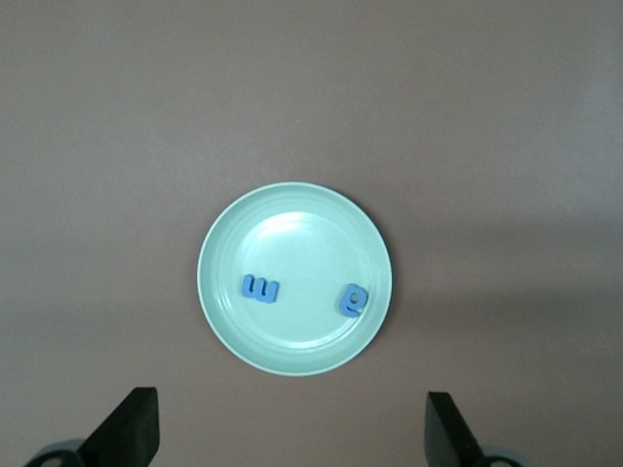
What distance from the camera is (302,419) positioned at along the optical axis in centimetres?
49.8

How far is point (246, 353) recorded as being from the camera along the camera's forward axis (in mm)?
477

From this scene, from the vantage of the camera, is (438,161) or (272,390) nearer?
(438,161)

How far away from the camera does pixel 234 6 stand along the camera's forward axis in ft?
1.553

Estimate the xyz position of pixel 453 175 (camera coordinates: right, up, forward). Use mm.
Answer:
(145, 59, 462)

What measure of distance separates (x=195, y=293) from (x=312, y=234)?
14.6cm

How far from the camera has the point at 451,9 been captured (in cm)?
45.1

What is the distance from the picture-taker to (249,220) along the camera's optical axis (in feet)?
1.564

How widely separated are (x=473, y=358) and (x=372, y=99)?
29.0cm

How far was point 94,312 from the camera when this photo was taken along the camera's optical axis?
0.514 metres

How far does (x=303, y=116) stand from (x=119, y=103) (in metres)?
0.200

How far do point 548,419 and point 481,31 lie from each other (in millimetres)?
407

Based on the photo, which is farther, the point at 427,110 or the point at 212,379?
the point at 212,379

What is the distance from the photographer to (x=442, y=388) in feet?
1.570

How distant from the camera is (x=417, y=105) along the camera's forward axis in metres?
0.461

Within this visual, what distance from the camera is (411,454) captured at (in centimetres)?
48.7

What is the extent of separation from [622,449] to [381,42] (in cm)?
49.2

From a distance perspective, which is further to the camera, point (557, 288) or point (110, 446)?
point (557, 288)

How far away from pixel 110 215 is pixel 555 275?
1.565 ft

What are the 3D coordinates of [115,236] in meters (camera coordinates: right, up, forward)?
(-0.216, -0.003, 0.505)

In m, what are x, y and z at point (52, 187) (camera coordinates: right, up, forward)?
(-0.287, 0.051, 0.508)
